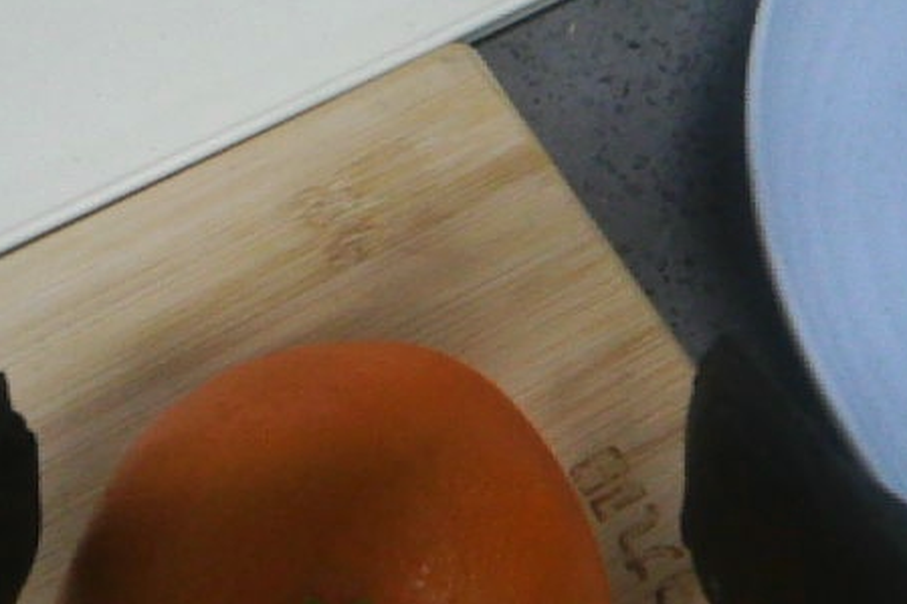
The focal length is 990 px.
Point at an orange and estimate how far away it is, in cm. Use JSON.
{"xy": [336, 566], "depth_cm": 11.0}
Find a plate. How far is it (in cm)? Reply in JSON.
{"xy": [889, 71], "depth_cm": 21.0}
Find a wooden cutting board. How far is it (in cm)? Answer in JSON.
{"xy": [398, 213], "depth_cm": 19.2}
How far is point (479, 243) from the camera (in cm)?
18.8
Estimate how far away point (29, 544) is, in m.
0.105
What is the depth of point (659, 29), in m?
0.219
